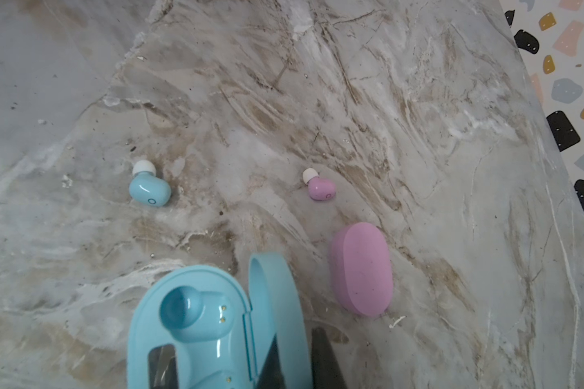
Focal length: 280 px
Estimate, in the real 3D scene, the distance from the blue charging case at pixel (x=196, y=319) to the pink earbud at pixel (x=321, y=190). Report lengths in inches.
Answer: 5.0in.
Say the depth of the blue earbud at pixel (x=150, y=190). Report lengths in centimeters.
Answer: 15.5cm.
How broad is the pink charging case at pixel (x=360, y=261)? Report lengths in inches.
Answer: 1.7in.
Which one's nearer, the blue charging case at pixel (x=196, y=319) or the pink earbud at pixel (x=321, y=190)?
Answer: The blue charging case.
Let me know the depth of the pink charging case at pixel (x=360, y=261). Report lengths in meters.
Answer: 0.188m.
